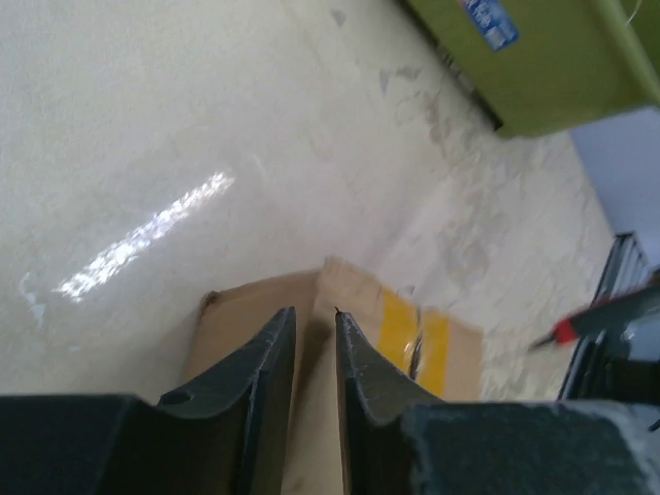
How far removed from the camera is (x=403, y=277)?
15.02 inches

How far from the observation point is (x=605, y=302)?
21.4cm

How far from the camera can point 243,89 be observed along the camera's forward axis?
0.30 m

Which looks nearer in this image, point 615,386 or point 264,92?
point 264,92

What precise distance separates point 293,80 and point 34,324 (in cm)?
25.0

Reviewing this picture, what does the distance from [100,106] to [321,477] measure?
242 mm

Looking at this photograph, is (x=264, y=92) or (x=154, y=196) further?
(x=264, y=92)

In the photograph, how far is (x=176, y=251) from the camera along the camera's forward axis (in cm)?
26.1

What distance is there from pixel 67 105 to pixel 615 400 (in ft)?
2.34

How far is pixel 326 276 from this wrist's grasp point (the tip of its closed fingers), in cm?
1.7

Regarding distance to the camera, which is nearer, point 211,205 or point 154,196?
point 154,196

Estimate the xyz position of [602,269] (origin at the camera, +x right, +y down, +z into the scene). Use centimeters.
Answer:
(44.2, 3.1, 66.2)

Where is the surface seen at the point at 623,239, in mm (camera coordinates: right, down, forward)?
(537, -21, 744)

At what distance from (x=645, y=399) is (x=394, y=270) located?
0.44m

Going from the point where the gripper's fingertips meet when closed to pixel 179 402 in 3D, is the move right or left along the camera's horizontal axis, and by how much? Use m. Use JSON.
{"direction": "left", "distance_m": 0.019}

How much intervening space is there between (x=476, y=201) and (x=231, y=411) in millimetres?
452

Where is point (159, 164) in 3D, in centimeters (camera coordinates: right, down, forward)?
(-11.6, -5.6, 26.1)

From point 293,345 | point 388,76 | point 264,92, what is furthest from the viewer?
point 388,76

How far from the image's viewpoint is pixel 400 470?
0.04 meters

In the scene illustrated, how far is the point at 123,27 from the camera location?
0.26 m

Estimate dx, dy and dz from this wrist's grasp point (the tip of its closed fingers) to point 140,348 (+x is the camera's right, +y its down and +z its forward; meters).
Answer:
(-0.110, 0.034, 0.093)

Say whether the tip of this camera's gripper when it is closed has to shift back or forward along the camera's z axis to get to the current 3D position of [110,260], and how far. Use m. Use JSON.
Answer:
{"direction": "forward", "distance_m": 0.090}

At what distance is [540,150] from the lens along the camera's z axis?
578 mm

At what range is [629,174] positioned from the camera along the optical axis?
0.67 meters

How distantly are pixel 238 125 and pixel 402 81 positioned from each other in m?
0.20

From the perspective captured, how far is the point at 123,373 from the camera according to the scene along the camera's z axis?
0.23 metres

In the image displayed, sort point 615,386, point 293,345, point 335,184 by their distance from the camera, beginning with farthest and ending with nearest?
point 615,386 → point 335,184 → point 293,345
